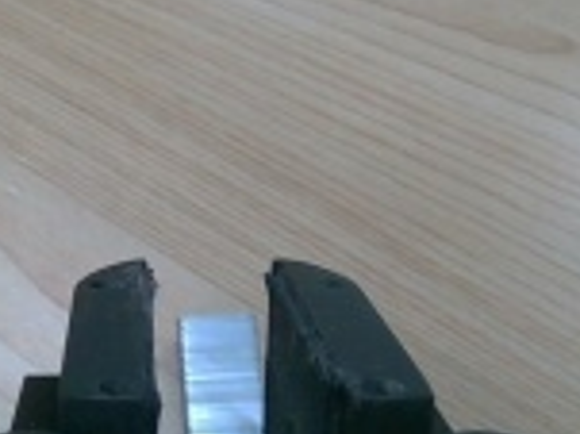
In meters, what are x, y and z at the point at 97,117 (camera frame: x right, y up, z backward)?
(-0.040, 0.021, -0.170)

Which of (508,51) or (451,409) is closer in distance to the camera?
(451,409)

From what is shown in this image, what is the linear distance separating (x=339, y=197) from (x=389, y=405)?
9.0cm

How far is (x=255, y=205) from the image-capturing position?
159 mm

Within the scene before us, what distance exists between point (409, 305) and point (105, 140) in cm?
6.7

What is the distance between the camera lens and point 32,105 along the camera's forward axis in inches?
6.73

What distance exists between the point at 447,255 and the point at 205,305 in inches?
1.75

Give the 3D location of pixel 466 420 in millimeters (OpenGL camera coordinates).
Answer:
(27, -32, -136)

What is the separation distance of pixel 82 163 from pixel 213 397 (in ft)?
0.198

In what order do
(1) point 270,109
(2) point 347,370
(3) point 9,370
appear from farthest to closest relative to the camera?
(1) point 270,109 → (3) point 9,370 → (2) point 347,370

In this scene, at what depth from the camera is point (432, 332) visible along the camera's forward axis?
146mm

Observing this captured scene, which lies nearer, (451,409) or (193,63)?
(451,409)

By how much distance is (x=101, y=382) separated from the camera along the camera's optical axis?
0.075 m

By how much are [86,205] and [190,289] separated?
1.09 inches

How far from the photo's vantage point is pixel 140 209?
15.6 centimetres

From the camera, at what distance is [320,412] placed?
3.03 inches

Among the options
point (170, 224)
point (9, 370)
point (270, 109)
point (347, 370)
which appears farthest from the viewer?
point (270, 109)

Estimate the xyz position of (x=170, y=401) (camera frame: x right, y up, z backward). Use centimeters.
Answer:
(-1.9, -3.0, -13.3)

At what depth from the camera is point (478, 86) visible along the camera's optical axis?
7.21 inches

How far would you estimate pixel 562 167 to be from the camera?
171mm

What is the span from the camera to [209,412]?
0.124 metres

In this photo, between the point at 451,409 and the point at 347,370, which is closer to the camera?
the point at 347,370
